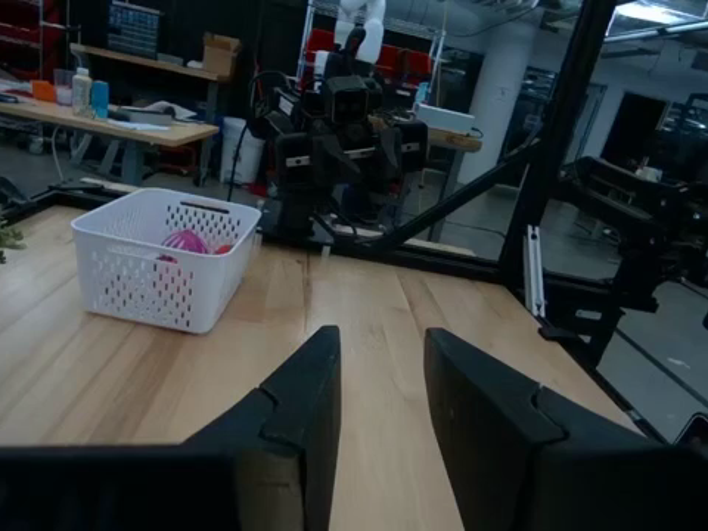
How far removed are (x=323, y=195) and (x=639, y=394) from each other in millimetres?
2239

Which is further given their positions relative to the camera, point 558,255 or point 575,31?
point 558,255

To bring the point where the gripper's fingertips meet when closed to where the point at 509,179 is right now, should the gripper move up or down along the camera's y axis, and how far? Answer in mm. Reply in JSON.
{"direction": "up", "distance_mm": 171}

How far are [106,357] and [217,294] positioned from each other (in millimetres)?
108

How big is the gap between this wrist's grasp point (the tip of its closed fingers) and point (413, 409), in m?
0.332

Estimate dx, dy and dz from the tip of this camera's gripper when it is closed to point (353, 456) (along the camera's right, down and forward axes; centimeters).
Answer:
(-0.8, 12.0, 24.0)

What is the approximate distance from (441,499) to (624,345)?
300.9 centimetres

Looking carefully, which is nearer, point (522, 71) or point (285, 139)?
point (285, 139)

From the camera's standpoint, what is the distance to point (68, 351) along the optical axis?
386 mm

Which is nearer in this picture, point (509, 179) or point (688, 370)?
point (509, 179)

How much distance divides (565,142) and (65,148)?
3.831 m

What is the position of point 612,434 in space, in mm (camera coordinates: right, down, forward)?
(33, 22, 62)

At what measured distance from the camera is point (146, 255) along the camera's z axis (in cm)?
41.5

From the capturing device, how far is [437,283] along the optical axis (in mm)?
749

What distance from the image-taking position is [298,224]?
75.1 centimetres

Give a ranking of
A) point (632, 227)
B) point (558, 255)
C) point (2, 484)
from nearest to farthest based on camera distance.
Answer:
point (2, 484), point (632, 227), point (558, 255)

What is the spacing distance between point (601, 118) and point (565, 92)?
4.664 m

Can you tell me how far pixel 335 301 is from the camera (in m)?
0.597

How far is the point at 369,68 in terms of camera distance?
63.4 centimetres

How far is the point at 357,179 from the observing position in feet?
1.741

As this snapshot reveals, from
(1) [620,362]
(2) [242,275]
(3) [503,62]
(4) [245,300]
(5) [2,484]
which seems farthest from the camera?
(3) [503,62]

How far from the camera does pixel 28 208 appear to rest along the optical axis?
2.096 ft

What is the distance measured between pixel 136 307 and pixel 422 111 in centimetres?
219.9

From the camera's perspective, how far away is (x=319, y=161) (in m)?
0.570

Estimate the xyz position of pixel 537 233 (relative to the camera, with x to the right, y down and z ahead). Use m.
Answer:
(0.292, -0.050, 0.772)

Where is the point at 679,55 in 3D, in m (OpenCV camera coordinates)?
(3.039, -1.967, 4.536)

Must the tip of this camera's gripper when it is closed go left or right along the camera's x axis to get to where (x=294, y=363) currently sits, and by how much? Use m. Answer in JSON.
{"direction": "left", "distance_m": 0.017}
